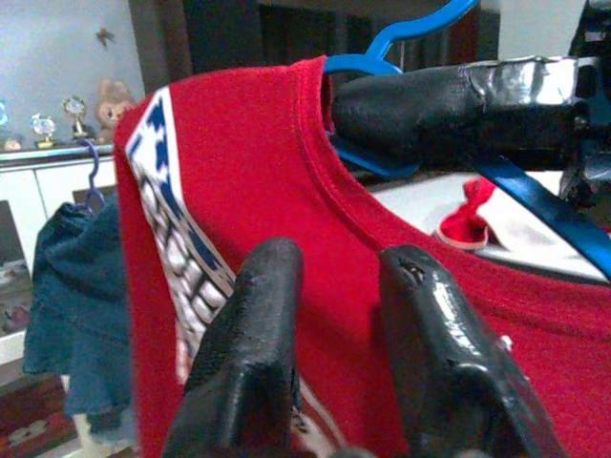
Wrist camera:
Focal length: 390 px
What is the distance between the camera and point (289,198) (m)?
0.136 meters
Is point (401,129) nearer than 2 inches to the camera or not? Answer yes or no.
no
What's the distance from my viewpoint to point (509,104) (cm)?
10.1 centimeters
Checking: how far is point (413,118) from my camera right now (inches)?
4.5 inches
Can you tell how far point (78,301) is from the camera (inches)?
20.8 inches
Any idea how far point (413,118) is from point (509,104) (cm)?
2.6 centimeters
